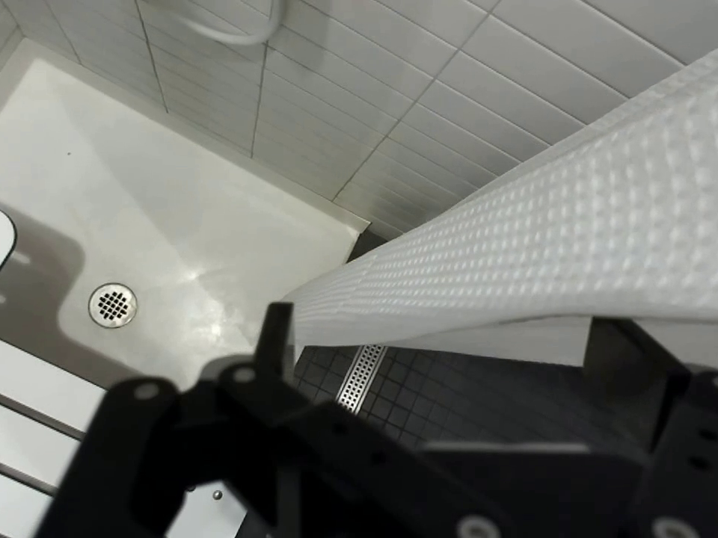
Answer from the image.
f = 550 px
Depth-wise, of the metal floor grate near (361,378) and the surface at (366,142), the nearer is the surface at (366,142).
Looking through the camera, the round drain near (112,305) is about 149.4 centimetres away.
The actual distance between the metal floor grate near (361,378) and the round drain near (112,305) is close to 71.7 centimetres.
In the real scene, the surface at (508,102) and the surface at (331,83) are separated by 30.2 centimetres, point to point.
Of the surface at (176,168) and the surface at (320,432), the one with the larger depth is the surface at (176,168).
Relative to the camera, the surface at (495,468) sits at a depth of 9.2 centimetres.
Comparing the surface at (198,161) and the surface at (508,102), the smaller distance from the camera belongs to the surface at (508,102).
